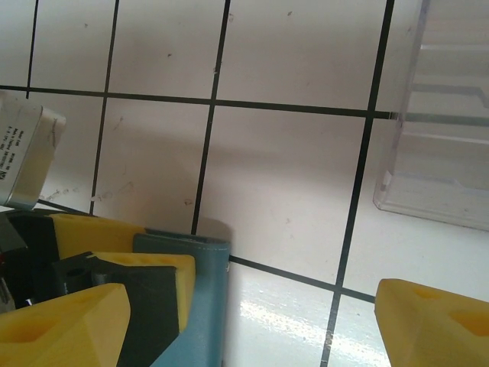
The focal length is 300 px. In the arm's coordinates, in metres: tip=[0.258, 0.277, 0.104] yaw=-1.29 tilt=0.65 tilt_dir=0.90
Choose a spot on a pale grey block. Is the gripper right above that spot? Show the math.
Pale grey block: pixel (23, 148)
Going straight down, the gripper lands at: (312, 251)
Error right in the picture ≈ -0.092 m
Error up in the picture ≈ 0.053 m
Picture right, in the arm's axes = (cos(yaw), sin(yaw)) = (cos(-1.29), sin(-1.29)) = (0.277, -0.961)
Picture up, in the arm's axes = (-sin(yaw), cos(yaw)) = (0.961, 0.277)
Move = error right × picture right + error up × picture up = -0.092 × (0.277, -0.961) + 0.053 × (0.961, 0.277) = (0.025, 0.103) m
Goal = tip + move = (0.258, 0.277) + (0.025, 0.103) = (0.283, 0.380) m
Distance to move = √(0.025² + 0.103²) = 0.106 m
Lined up (within 0.02 m)? 0.106 ≥ 0.02, so no
